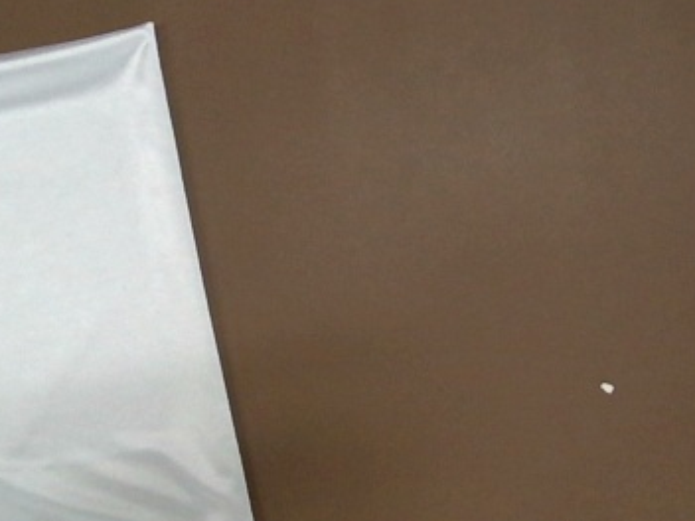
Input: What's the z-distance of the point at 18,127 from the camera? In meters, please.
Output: Maybe 0.62 meters.
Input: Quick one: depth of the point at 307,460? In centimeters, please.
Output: Maybe 62 centimeters.
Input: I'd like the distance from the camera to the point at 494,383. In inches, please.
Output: The camera is 24 inches from the point at 494,383.
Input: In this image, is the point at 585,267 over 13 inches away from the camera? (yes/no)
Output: Yes.
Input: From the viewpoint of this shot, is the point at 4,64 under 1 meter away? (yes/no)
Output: Yes.
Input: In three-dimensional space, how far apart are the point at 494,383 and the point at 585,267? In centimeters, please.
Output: roughly 12 centimeters
